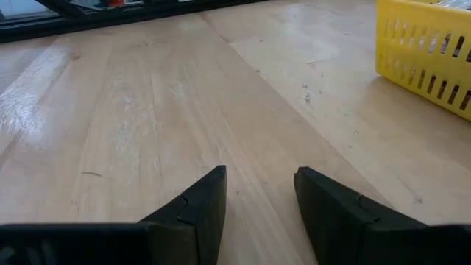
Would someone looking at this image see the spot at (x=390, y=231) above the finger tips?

no

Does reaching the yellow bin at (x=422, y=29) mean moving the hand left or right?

right

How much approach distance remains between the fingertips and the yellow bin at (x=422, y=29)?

approx. 64 mm

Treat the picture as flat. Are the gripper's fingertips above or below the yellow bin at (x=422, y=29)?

below

